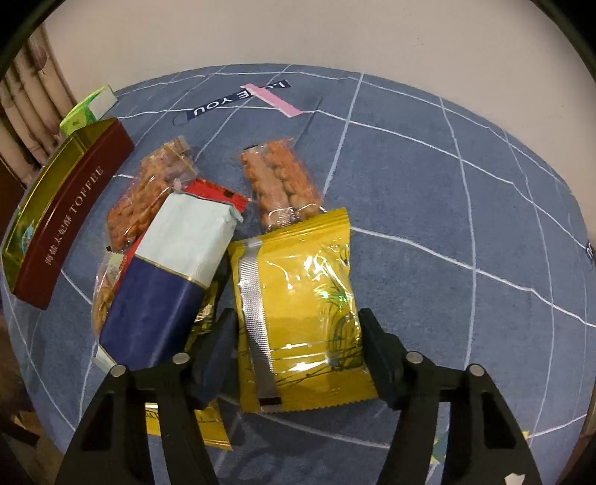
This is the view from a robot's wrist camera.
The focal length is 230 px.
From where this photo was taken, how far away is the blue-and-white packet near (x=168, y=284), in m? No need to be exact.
0.10 meters

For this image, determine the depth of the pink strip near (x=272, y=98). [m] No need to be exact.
0.23 meters

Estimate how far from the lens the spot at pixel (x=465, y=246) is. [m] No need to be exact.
0.14 meters

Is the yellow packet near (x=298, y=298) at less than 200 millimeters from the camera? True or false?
true

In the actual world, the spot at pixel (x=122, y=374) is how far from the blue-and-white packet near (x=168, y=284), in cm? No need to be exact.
5 centimeters

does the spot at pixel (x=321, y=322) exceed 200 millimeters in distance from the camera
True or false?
false

